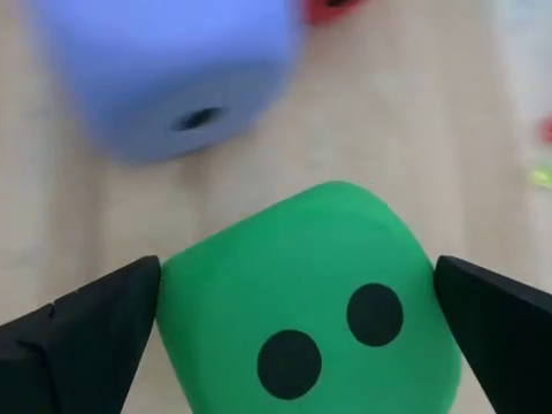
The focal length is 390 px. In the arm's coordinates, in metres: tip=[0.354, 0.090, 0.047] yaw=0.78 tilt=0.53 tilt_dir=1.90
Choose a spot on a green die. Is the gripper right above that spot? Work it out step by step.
Green die: pixel (307, 293)
Spot straight below the gripper: (297, 280)
Error right in the image ≈ -0.002 m
Error up in the image ≈ -0.002 m
Image right, in the arm's axes = (cos(yaw), sin(yaw)) = (cos(0.78), sin(0.78)) = (0.711, 0.703)
Image up, in the arm's axes = (-sin(yaw), cos(yaw)) = (-0.703, 0.711)
Move = error right × image right + error up × image up = -0.002 × (0.711, 0.703) + (-0.002) × (-0.703, 0.711) = (0.000, -0.003) m
New position = tip + move = (0.354, 0.090) + (0.000, -0.003) = (0.354, 0.087) m
Distance to move = √(0.000² + (-0.003)²) = 0.003 m
Lined up (within 0.02 m)? 0.003 < 0.02, so yes
